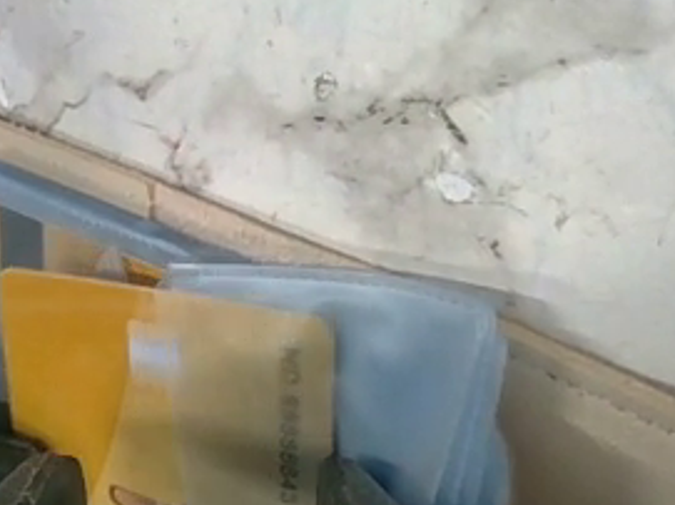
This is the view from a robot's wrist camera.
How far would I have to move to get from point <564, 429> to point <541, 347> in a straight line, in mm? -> Around 10 millimetres
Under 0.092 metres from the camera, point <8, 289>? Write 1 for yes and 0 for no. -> 0
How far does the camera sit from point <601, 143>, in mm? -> Around 117 millimetres
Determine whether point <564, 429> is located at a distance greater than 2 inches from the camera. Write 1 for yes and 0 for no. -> 1
